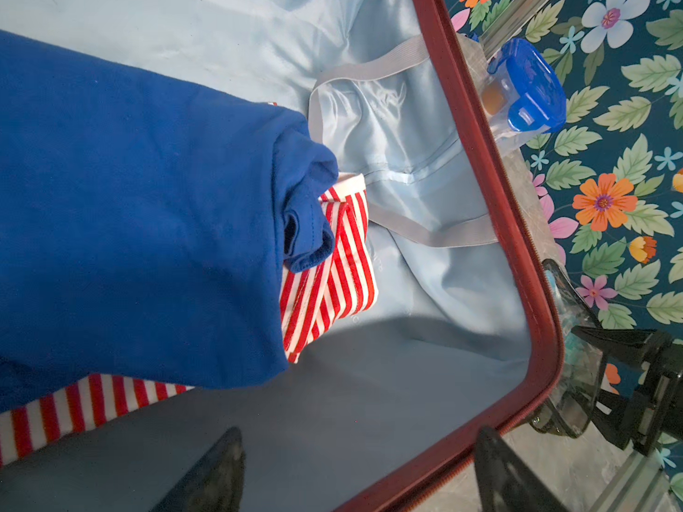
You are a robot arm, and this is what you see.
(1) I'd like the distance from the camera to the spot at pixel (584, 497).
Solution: Somewhere near 34.8 centimeters.
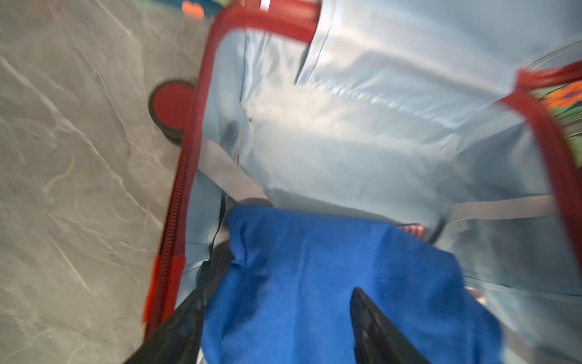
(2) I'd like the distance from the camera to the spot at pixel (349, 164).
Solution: Somewhere near 28.9 centimeters.
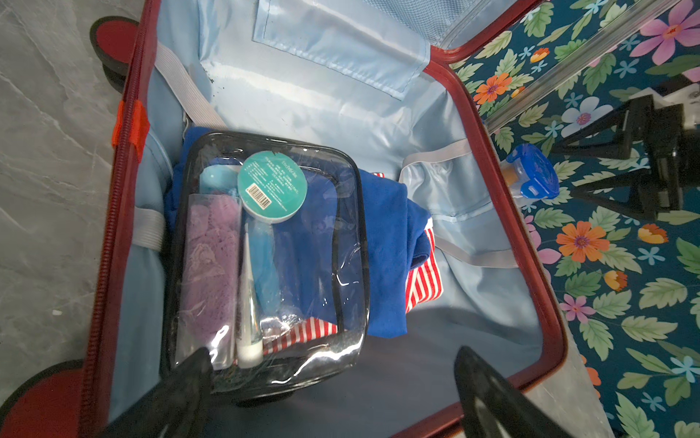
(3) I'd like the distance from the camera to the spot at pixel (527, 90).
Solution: Somewhere near 64.4 centimeters.
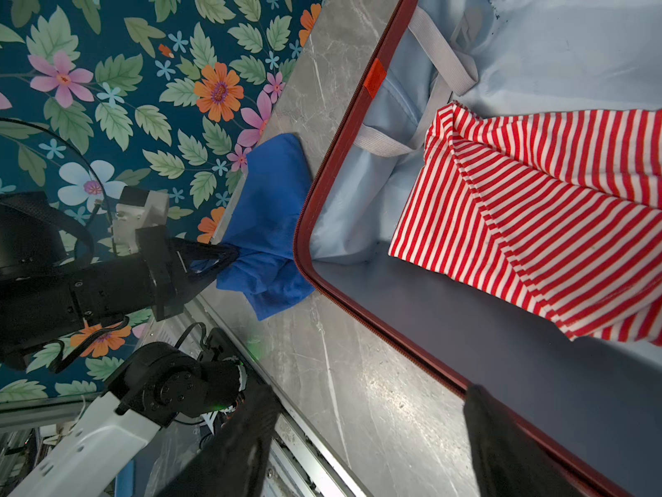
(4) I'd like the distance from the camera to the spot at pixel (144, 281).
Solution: Somewhere near 31.2 centimeters.
